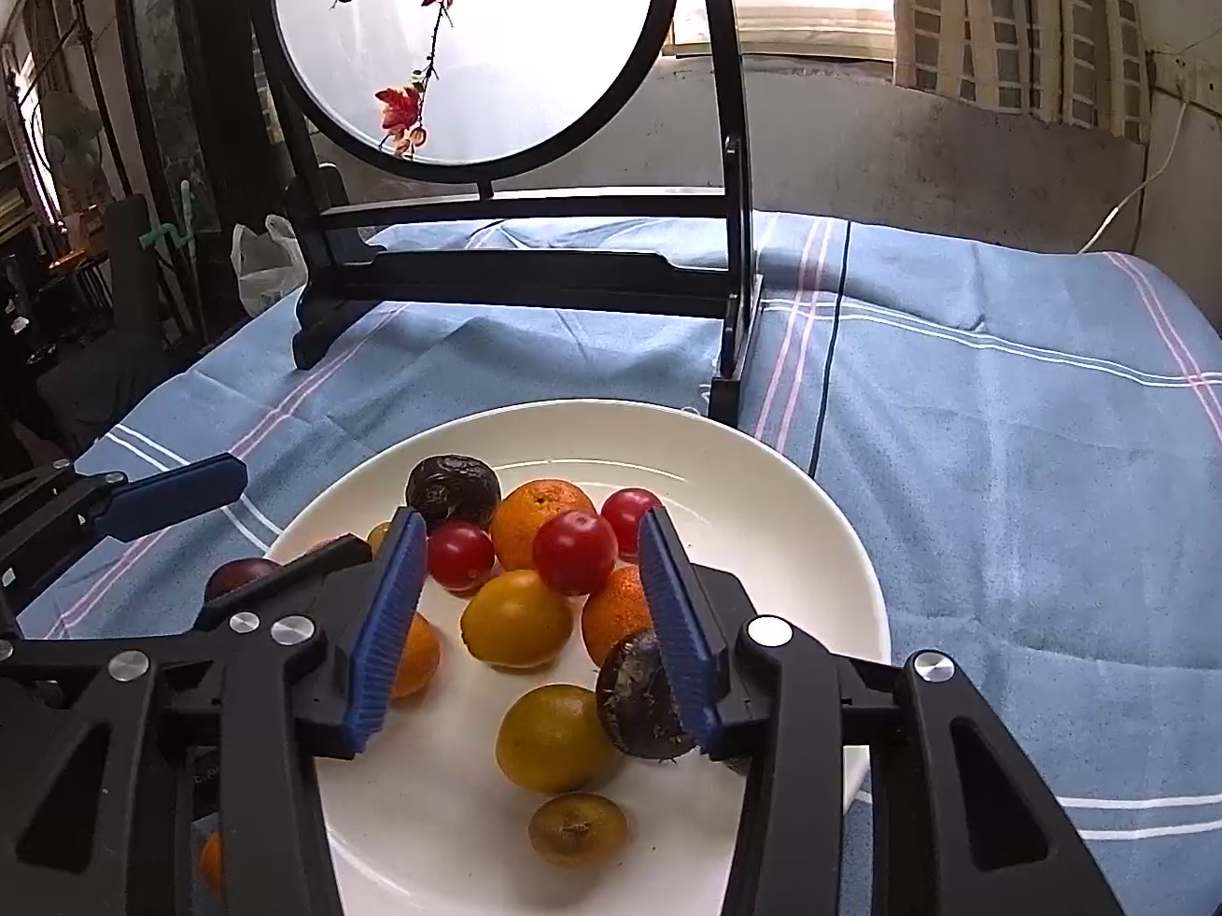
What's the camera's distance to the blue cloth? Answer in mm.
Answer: around 217 mm
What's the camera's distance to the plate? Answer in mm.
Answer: around 206 mm
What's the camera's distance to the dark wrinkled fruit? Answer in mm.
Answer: around 141 mm
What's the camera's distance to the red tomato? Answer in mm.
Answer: around 188 mm
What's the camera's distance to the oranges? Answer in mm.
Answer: around 186 mm
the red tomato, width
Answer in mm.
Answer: around 29 mm
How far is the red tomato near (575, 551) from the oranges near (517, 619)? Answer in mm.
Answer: around 32 mm
